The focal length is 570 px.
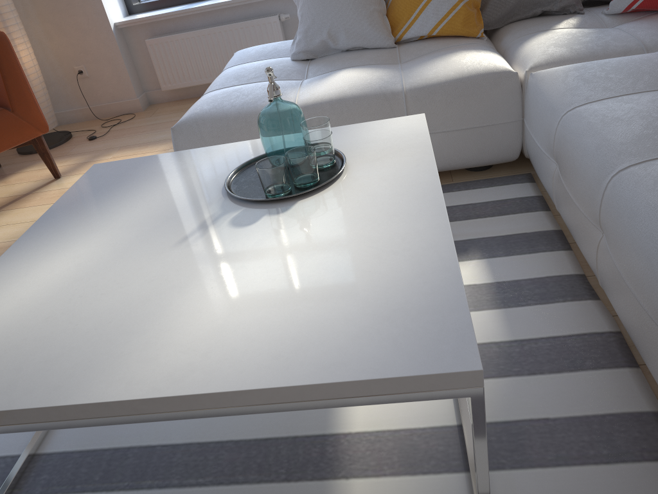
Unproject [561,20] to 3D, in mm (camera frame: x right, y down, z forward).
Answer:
(977, -950, 2389)

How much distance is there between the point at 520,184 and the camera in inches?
84.1

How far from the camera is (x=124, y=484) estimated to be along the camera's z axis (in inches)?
50.9

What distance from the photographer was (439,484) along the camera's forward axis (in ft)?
3.77

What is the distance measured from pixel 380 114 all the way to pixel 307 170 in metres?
0.82

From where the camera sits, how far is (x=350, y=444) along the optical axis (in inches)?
50.1

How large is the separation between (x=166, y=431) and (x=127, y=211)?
22.6 inches

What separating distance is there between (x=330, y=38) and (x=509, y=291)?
153 cm

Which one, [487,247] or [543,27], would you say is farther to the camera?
[543,27]

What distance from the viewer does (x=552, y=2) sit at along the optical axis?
96.9 inches

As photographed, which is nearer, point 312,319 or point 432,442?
point 312,319

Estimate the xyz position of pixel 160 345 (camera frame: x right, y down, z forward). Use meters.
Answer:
(-0.29, 0.17, 0.99)

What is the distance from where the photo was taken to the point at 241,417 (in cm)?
140

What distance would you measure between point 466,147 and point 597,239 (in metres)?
0.84

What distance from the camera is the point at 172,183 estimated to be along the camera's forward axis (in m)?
1.62

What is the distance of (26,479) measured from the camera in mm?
1357

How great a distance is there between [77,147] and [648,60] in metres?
3.20

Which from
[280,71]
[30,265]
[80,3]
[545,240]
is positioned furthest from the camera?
[80,3]

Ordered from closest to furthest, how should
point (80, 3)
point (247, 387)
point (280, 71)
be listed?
point (247, 387)
point (280, 71)
point (80, 3)

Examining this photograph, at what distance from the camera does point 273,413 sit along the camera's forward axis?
4.56 ft

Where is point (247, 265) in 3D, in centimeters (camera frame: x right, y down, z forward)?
(-17, 4, 116)

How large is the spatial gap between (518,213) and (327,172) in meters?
0.82

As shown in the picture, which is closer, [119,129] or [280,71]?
[280,71]
